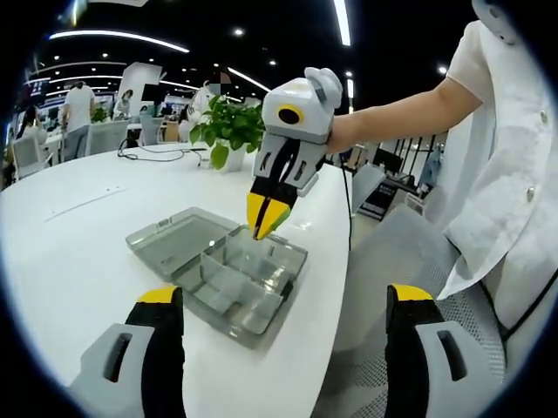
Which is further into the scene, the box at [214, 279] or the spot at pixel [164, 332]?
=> The box at [214, 279]
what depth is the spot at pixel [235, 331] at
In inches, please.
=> About 6.6 inches
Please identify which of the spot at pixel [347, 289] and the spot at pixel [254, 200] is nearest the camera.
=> The spot at pixel [254, 200]
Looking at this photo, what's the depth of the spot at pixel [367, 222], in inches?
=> About 104.9 inches
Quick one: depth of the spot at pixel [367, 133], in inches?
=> About 9.7 inches
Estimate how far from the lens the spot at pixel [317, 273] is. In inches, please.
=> About 11.7 inches
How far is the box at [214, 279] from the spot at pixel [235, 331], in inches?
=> About 3.0 inches
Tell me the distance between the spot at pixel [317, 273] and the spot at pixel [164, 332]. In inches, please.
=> About 10.8 inches
